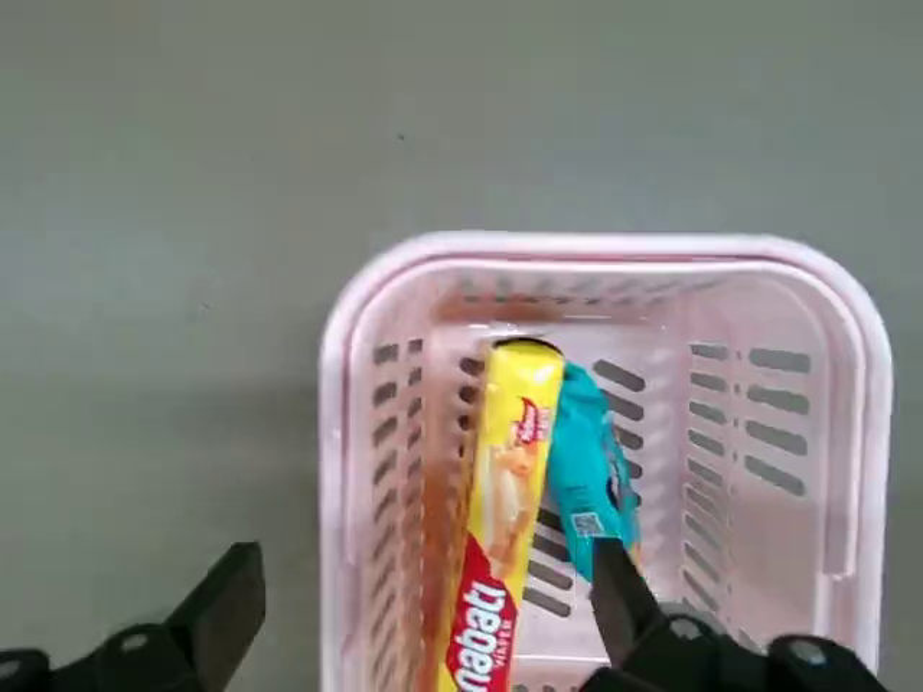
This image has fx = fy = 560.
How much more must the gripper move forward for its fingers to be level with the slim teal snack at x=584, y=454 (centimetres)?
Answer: about 14.3 centimetres
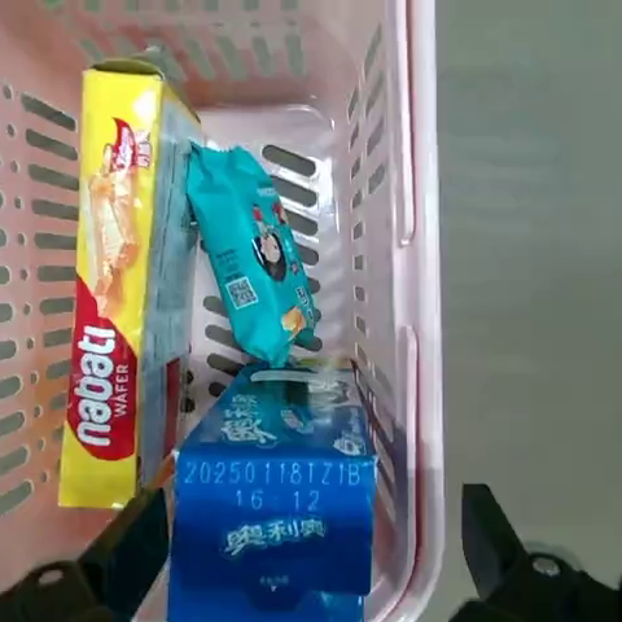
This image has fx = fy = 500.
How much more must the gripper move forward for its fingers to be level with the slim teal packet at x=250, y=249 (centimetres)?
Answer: about 11.7 centimetres
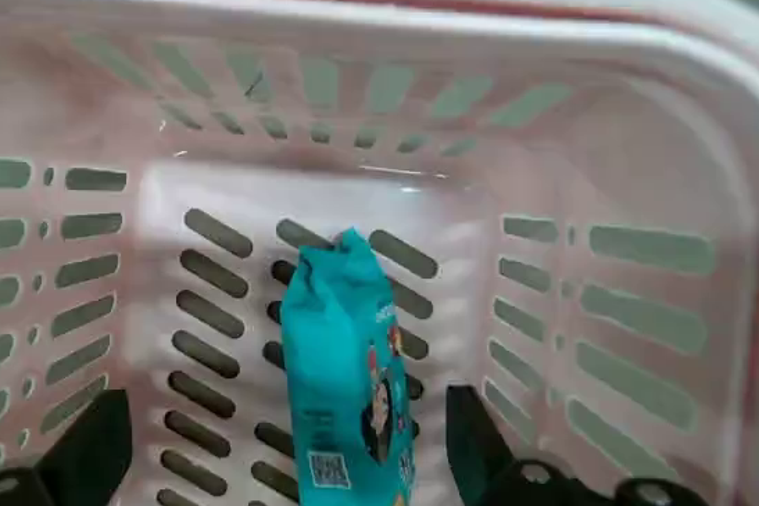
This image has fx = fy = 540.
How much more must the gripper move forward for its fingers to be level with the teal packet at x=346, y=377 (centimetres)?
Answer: about 3.4 centimetres
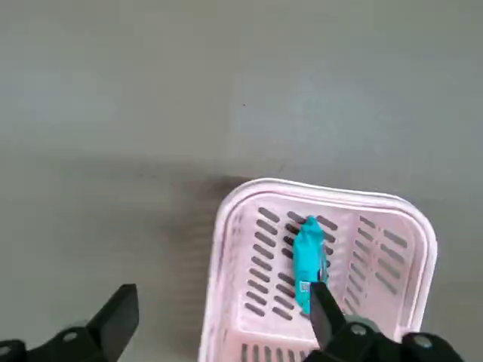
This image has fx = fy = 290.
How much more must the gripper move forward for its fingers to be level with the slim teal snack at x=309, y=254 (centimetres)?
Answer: about 20.7 centimetres
